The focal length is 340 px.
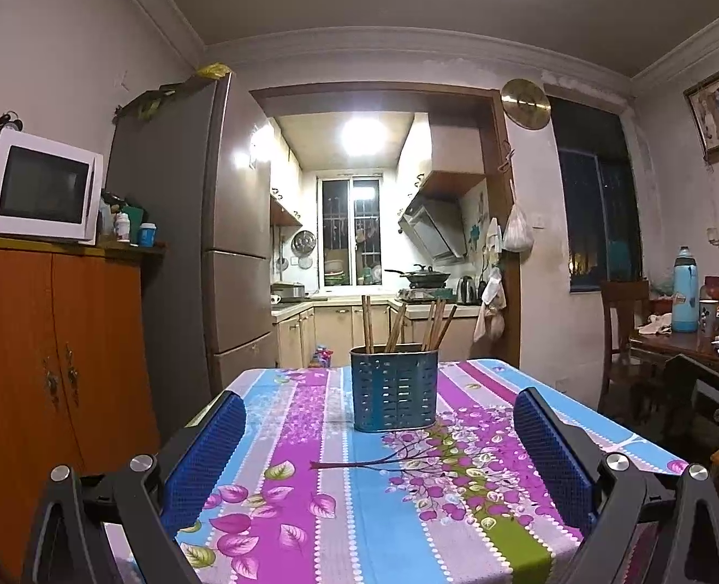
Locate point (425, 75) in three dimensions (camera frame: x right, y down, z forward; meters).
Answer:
(0.375, -1.286, 1.673)

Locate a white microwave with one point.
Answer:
(43, 192)

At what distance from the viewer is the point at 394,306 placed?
276.9 cm

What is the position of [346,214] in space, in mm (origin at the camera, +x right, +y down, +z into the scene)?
(-162, -934, 3983)

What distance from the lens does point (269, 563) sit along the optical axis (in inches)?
9.24

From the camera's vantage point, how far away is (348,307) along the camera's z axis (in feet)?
11.35

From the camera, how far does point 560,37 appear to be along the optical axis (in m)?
1.41

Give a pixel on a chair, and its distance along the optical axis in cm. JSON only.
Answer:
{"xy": [622, 337], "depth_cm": 164.5}

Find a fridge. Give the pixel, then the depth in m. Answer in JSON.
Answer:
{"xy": [199, 249], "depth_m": 1.042}

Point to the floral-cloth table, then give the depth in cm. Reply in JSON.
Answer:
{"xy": [325, 511], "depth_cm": 32.6}

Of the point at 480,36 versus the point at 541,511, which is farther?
the point at 480,36

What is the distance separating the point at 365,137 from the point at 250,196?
2.01 metres

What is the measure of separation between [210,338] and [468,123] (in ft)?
6.48

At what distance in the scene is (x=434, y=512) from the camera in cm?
31.2

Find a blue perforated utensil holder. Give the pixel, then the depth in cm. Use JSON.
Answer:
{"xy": [394, 389], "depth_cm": 53.8}

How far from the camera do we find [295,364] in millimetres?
2396

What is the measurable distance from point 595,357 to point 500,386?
5.060ft

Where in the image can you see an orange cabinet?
(41,375)

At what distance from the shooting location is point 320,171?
3.88 meters

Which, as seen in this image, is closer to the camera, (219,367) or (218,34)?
(219,367)

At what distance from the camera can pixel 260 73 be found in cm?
167.8

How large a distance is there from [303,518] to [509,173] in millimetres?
1878
